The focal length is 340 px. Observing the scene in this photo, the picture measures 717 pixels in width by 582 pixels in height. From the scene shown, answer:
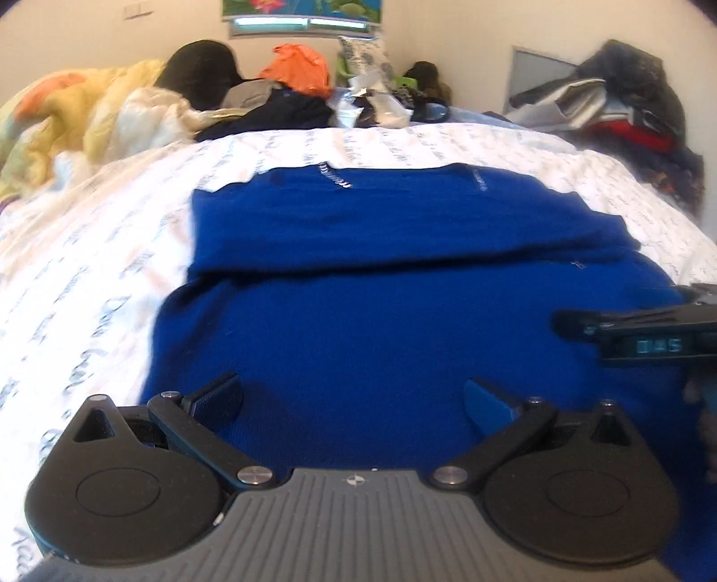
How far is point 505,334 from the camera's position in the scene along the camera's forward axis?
17.5cm

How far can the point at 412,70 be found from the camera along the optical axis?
2272mm

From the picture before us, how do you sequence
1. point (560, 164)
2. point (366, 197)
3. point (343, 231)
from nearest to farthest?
point (343, 231) → point (366, 197) → point (560, 164)

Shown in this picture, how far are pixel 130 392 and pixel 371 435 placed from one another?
125 mm

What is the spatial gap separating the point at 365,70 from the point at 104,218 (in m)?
2.284

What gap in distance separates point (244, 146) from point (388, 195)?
315 millimetres

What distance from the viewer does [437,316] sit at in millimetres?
184

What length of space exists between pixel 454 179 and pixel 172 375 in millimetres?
359

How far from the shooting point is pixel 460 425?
0.132 metres

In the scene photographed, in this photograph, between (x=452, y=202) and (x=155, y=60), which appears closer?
(x=452, y=202)

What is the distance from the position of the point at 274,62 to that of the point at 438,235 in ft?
4.611

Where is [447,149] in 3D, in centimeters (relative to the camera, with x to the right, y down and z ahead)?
(15.8, -25.2, 50.3)

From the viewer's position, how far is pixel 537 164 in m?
0.489

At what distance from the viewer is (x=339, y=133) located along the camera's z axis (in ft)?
1.828

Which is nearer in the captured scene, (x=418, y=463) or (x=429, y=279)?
(x=418, y=463)

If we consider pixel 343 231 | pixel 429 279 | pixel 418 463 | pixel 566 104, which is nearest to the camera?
pixel 418 463

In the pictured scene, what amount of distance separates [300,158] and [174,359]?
14.02 inches

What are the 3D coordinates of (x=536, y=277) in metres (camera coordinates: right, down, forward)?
(0.135, -0.016, 0.219)

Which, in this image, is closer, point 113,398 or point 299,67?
point 113,398

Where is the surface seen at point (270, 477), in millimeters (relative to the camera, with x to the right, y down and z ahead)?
(-17, 36, 59)

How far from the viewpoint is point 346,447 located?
0.407 feet

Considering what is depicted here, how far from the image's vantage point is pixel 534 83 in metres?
1.676

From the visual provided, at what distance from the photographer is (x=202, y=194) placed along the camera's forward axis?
285 mm
